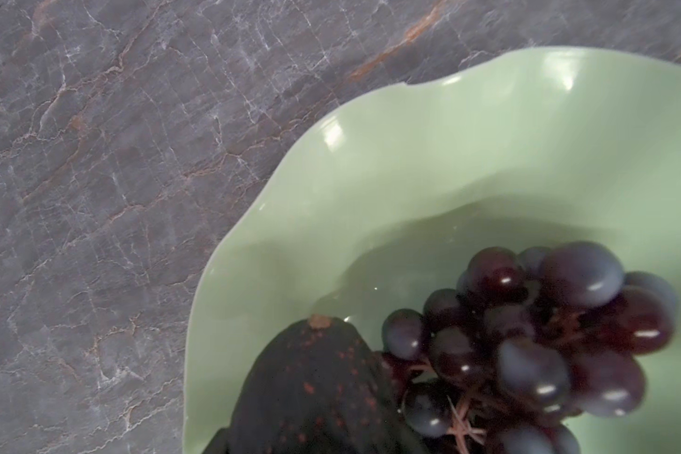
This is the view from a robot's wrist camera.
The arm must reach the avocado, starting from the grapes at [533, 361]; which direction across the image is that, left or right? Left
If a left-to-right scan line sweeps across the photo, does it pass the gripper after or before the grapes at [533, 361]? Before
